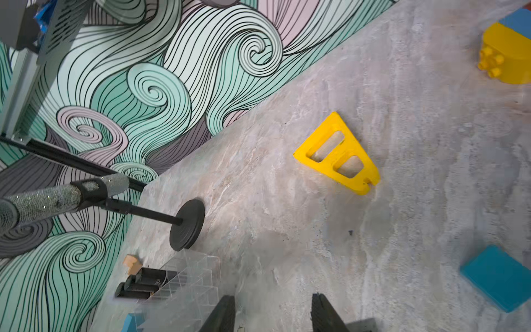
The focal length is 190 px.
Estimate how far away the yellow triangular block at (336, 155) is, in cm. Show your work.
Physical size: about 10.2 cm
Edge pixels: (313, 132), (368, 185)
Apparent size = sqrt((368 - 313)^2 + (185 - 132)^2) = 76 px
Distance from the camera = focal length * physical size / apparent size = 190 * 10.2 / 76 = 25.5 cm
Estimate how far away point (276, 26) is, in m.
0.381
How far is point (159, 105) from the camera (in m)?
0.499
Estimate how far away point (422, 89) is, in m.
0.218
